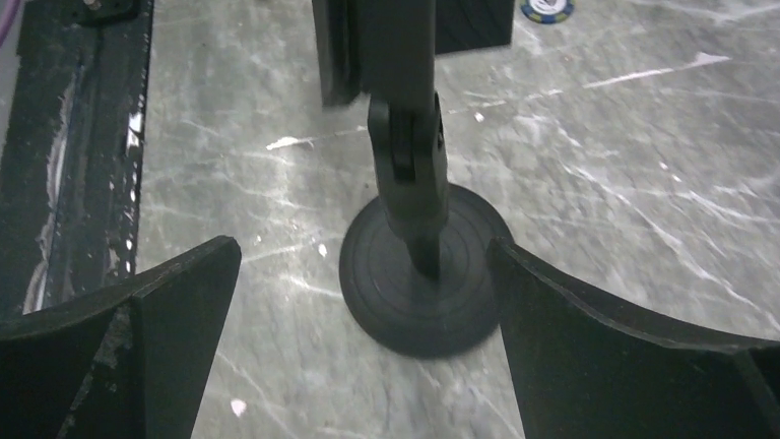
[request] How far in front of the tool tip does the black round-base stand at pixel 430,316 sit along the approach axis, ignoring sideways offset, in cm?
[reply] That'd be 3 centimeters.
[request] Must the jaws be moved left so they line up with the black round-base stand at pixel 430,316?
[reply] nope
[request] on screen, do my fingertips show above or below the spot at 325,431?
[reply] The fingertips appear above the spot at 325,431 in the photo.
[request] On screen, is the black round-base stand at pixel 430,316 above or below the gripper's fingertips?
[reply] In the image, the black round-base stand at pixel 430,316 is below the gripper's fingertips.
